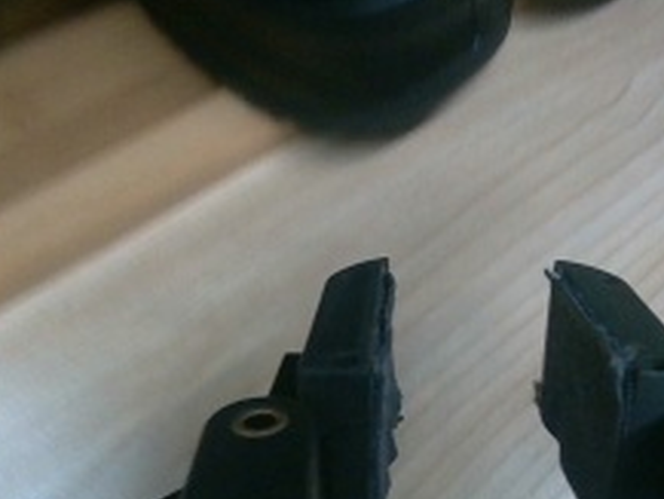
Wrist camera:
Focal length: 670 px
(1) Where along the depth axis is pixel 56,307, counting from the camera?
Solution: 18.4 cm
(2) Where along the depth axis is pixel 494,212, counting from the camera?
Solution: 19.2 cm
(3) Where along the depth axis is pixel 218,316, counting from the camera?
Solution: 18.1 cm
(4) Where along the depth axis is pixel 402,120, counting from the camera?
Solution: 20.9 cm
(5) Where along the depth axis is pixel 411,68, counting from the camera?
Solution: 17.1 cm
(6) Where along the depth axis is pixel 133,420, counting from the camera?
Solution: 16.8 cm
